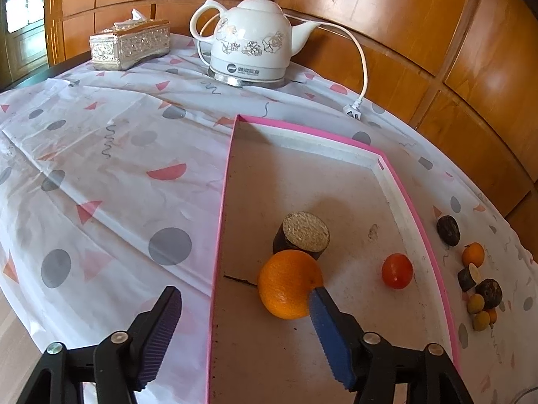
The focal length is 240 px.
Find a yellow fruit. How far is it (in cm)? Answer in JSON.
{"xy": [290, 274], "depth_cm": 12.3}
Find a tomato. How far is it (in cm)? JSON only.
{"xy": [397, 271], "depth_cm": 15.5}
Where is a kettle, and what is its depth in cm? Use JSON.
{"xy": [253, 41], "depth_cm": 29.2}
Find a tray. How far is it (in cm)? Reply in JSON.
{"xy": [277, 403], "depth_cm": 10.9}
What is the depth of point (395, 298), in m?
0.163
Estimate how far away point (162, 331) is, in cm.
8.3
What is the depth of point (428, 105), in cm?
32.7
